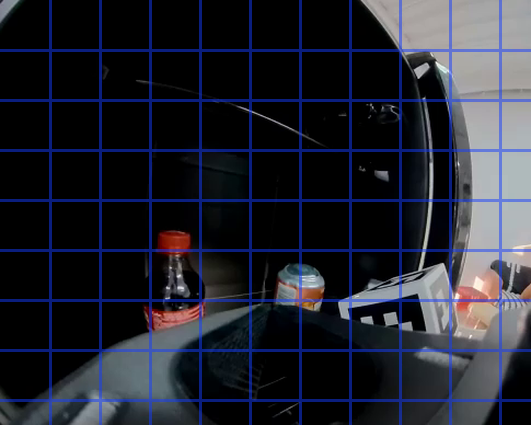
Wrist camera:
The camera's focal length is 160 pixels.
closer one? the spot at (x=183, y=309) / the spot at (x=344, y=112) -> the spot at (x=183, y=309)
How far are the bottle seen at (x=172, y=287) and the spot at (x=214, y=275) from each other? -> 236 millimetres
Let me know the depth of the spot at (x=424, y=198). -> 158 millimetres
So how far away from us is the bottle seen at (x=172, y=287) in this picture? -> 125 millimetres
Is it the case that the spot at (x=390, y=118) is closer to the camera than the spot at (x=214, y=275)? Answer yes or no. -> yes
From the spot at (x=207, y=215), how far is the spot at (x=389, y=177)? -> 327 millimetres
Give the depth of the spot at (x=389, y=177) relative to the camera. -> 194 millimetres
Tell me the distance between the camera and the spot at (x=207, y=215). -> 334 millimetres
